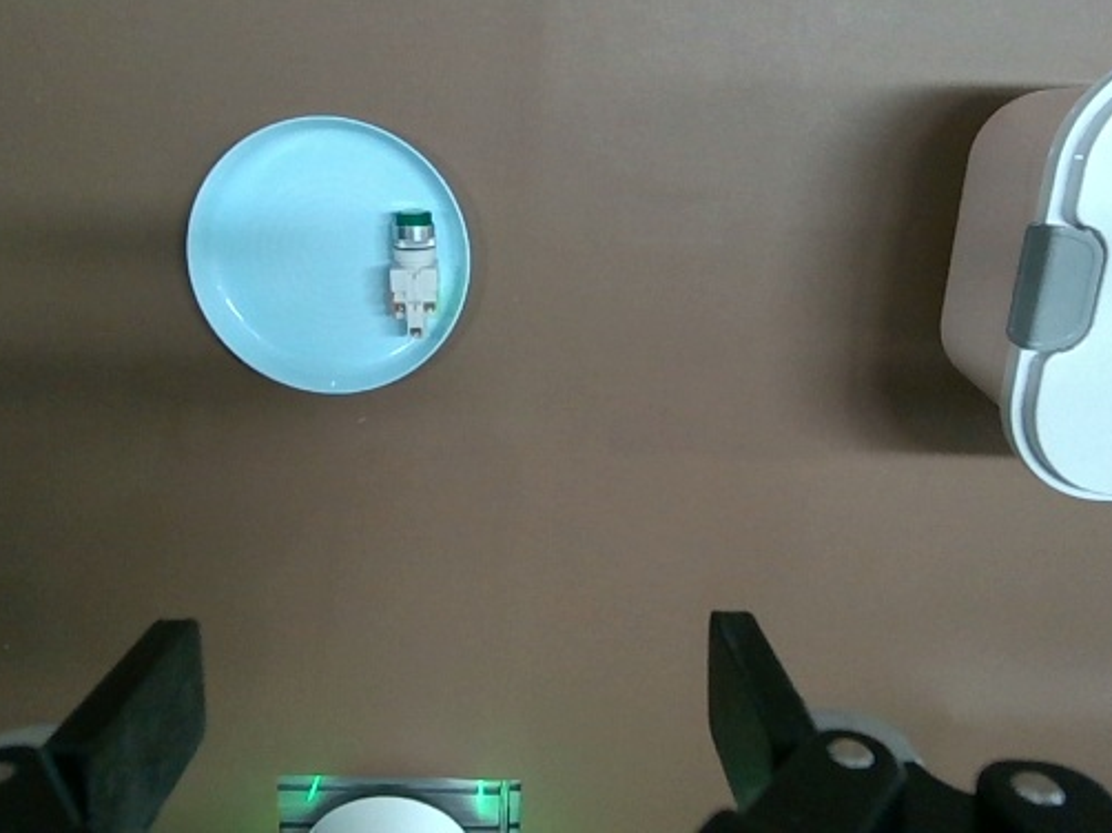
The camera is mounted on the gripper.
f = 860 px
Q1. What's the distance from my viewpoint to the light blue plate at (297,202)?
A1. It's about 567 millimeters away.

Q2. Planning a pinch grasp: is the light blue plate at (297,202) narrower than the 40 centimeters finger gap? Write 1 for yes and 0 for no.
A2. 1

